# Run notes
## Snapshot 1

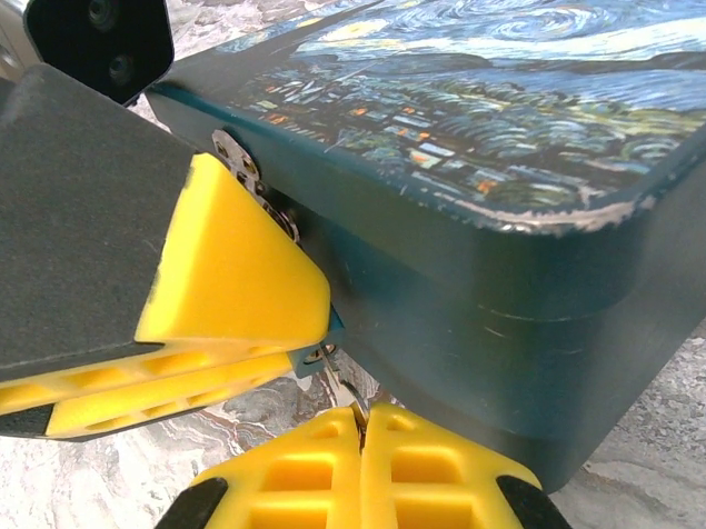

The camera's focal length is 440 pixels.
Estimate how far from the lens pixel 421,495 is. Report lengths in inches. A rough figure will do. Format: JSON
{"answer_in": 2}
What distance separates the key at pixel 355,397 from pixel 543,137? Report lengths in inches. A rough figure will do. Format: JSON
{"answer_in": 5}
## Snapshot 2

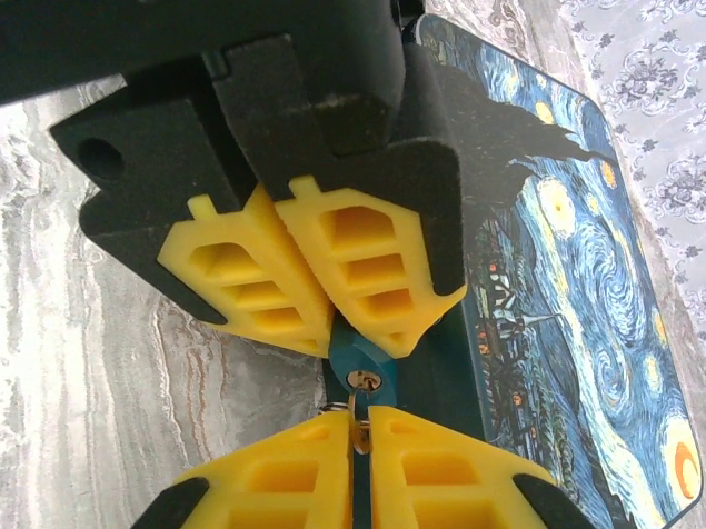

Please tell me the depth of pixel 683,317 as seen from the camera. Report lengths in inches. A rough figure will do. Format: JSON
{"answer_in": 16}
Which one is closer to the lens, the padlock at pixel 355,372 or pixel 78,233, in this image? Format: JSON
{"answer": "padlock at pixel 355,372"}
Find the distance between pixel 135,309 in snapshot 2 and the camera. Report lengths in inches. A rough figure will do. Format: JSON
{"answer_in": 5}
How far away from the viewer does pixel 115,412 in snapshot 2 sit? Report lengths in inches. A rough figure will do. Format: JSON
{"answer_in": 5}
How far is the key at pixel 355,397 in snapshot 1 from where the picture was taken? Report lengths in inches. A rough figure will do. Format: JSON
{"answer_in": 6}
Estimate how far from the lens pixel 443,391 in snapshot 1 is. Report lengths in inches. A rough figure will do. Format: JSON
{"answer_in": 4}
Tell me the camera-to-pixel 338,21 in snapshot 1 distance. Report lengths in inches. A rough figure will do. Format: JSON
{"answer_in": 6}
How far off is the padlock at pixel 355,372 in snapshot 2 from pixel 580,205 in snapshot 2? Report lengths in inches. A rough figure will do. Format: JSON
{"answer_in": 5}
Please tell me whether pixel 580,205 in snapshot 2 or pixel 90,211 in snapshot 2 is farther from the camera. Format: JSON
{"answer": "pixel 580,205 in snapshot 2"}
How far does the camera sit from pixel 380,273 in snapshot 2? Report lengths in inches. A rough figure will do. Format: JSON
{"answer_in": 3}
